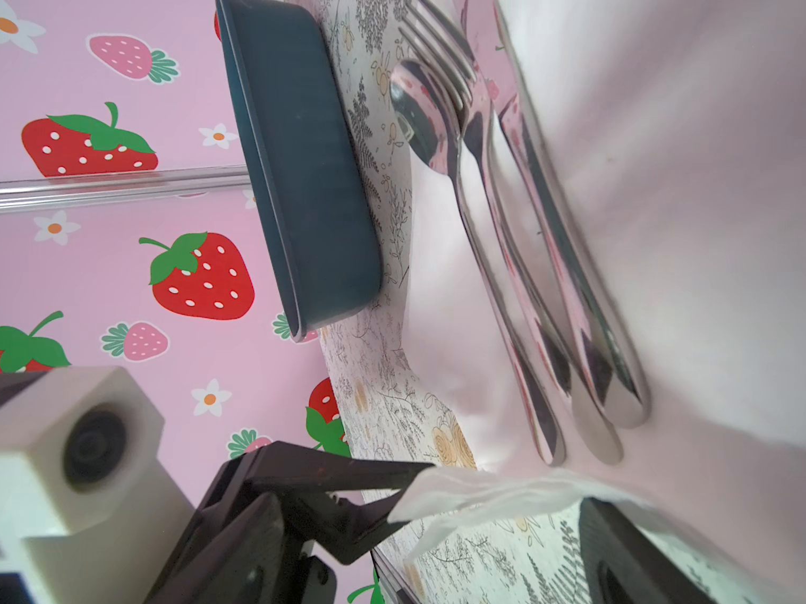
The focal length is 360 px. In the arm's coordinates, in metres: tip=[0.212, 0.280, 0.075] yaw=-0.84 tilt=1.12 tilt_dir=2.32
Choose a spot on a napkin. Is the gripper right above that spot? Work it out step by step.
Napkin: pixel (746, 129)
Going straight down, the gripper lands at: (588, 434)
Gap right in the picture ≈ 0.014 m
Gap up in the picture ≈ 0.086 m
Picture right, in the arm's axes = (cos(yaw), sin(yaw)) = (cos(-0.84), sin(-0.84)) = (0.667, -0.745)
Picture up, in the arm's axes = (-sin(yaw), cos(yaw)) = (0.745, 0.667)
Move = gap right × picture right + gap up × picture up = 0.014 × (0.667, -0.745) + 0.086 × (0.745, 0.667) = (0.073, 0.047) m
New position = tip + move = (0.212, 0.280) + (0.073, 0.047) = (0.285, 0.327) m
Distance to move = √(0.073² + 0.047²) = 0.087 m
Lined up (within 0.02 m)? 0.087 ≥ 0.02, so no
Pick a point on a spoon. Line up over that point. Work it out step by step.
Spoon: pixel (421, 100)
Going straight down, the gripper lands at: (588, 434)
Gap right in the picture ≈ -0.094 m
Gap up in the picture ≈ 0.092 m
Picture right, in the arm's axes = (cos(yaw), sin(yaw)) = (cos(-0.84), sin(-0.84)) = (0.667, -0.745)
Picture up, in the arm's axes = (-sin(yaw), cos(yaw)) = (0.745, 0.667)
Move = gap right × picture right + gap up × picture up = -0.094 × (0.667, -0.745) + 0.092 × (0.745, 0.667) = (0.006, 0.131) m
New position = tip + move = (0.212, 0.280) + (0.006, 0.131) = (0.218, 0.411) m
Distance to move = √(0.006² + 0.131²) = 0.131 m
Lined up before moving (within 0.02 m)? 0.131 ≥ 0.02, so no
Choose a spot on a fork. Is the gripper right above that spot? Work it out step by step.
Fork: pixel (438, 41)
Going straight down, the gripper lands at: (588, 434)
Gap right in the picture ≈ -0.102 m
Gap up in the picture ≈ 0.113 m
Picture right, in the arm's axes = (cos(yaw), sin(yaw)) = (cos(-0.84), sin(-0.84)) = (0.667, -0.745)
Picture up, in the arm's axes = (-sin(yaw), cos(yaw)) = (0.745, 0.667)
Move = gap right × picture right + gap up × picture up = -0.102 × (0.667, -0.745) + 0.113 × (0.745, 0.667) = (0.016, 0.151) m
New position = tip + move = (0.212, 0.280) + (0.016, 0.151) = (0.228, 0.431) m
Distance to move = √(0.016² + 0.151²) = 0.152 m
Lined up (within 0.02 m)? 0.152 ≥ 0.02, so no
